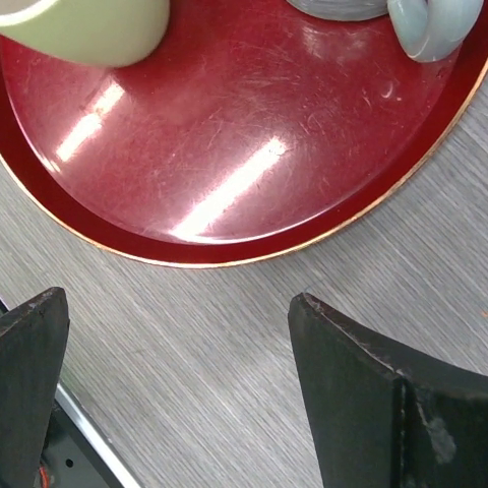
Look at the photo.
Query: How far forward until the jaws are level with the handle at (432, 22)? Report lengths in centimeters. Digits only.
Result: 9.3
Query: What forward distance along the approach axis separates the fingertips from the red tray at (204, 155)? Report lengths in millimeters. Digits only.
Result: 128
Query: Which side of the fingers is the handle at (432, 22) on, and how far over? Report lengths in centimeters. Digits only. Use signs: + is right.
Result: 9.9
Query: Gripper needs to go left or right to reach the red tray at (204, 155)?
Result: right
